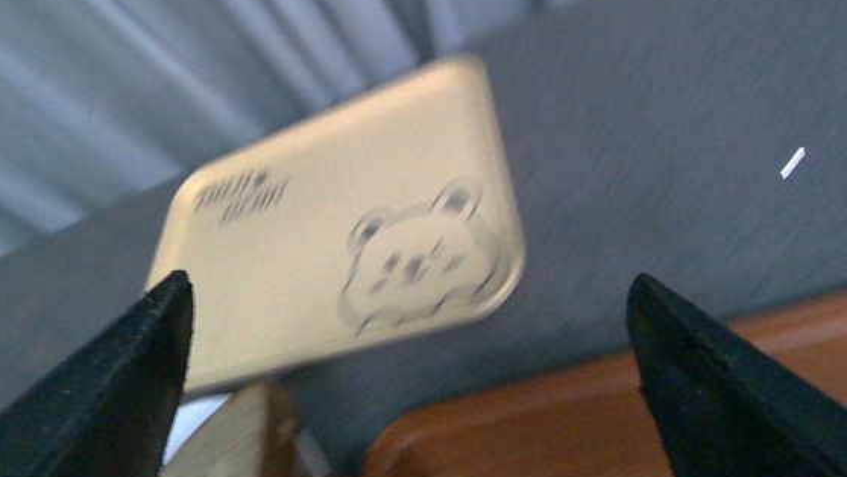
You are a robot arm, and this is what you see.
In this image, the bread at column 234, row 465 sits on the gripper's left.
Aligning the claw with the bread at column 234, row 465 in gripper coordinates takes 6.5 centimetres left and 18.5 centimetres down.
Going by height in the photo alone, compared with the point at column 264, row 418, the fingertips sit higher.
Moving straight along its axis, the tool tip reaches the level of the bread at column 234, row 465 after 8.6 centimetres.
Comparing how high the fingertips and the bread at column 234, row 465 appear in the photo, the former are higher.
